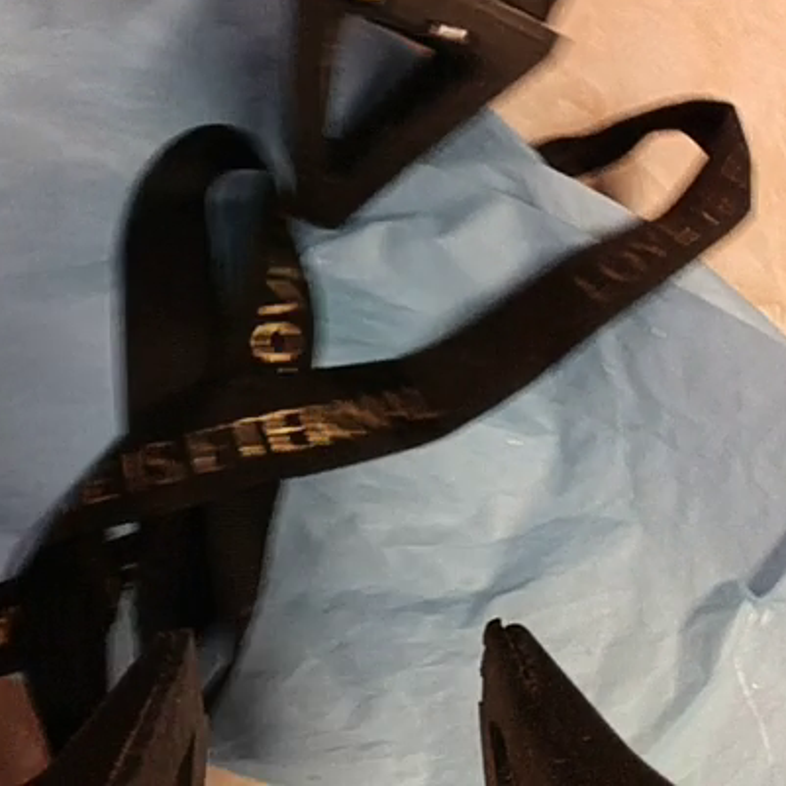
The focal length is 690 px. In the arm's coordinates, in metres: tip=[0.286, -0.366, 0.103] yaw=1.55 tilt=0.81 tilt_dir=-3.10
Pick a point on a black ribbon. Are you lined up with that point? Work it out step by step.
Black ribbon: pixel (236, 414)
Spot straight below the gripper: (358, 622)
Offset right in the image ≈ -0.025 m
Offset up in the image ≈ 0.048 m
Image right, in the arm's axes = (cos(yaw), sin(yaw)) = (cos(1.55), sin(1.55)) = (0.021, 1.000)
Image up, in the arm's axes = (-sin(yaw), cos(yaw)) = (-1.000, 0.021)
Move = offset right × image right + offset up × image up = -0.025 × (0.021, 1.000) + 0.048 × (-1.000, 0.021) = (-0.049, -0.024) m
New position = tip + move = (0.286, -0.366) + (-0.049, -0.024) = (0.237, -0.390) m
Length of the move = √((-0.049)² + (-0.024)²) = 0.055 m
Lined up (within 0.02 m)? 0.055 ≥ 0.02, so no
